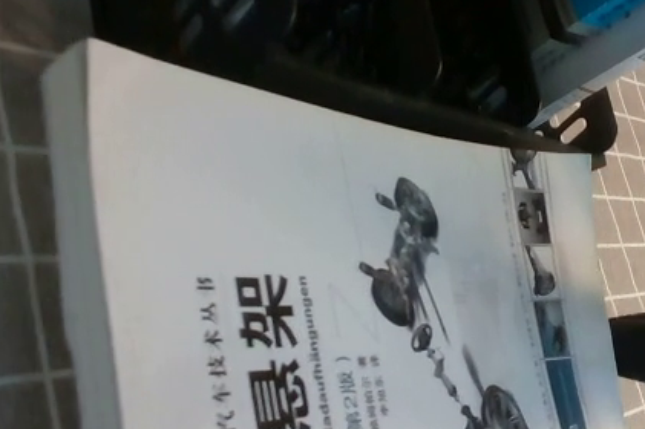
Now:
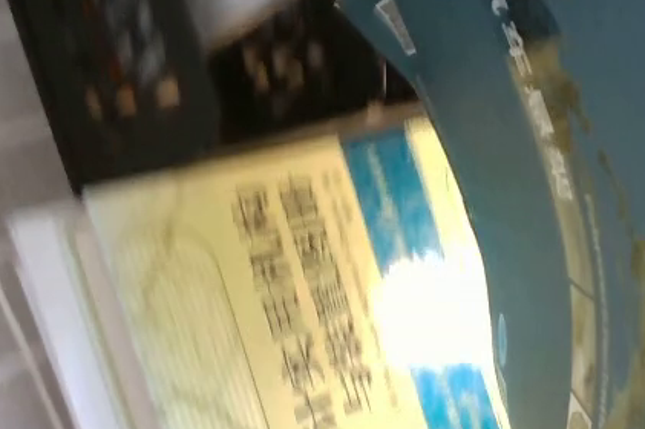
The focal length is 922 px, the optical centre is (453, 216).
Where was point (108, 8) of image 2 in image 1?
out of view
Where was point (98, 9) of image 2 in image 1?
out of view
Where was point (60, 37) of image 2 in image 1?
out of view
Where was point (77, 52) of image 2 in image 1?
out of view
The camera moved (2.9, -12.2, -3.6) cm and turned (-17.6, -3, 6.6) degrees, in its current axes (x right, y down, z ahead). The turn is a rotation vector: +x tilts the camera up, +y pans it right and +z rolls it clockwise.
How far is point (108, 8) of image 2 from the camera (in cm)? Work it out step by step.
Match in image 1: out of view, so can't triangulate
Depth by eye ≈ 34.2 cm
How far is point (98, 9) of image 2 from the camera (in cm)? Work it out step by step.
Match in image 1: out of view, so can't triangulate
Depth by eye ≈ 34.5 cm
